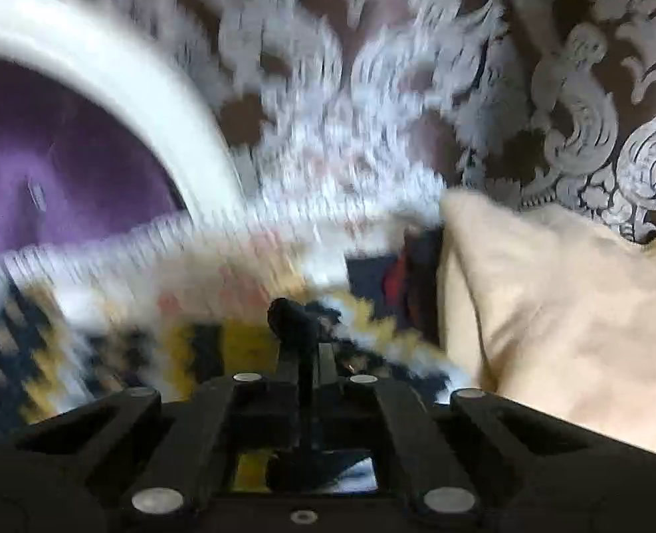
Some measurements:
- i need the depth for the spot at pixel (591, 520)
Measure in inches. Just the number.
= 1.9
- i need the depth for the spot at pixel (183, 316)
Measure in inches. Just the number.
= 10.3
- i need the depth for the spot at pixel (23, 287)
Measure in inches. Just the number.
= 10.1
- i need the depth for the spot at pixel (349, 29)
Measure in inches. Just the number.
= 11.0
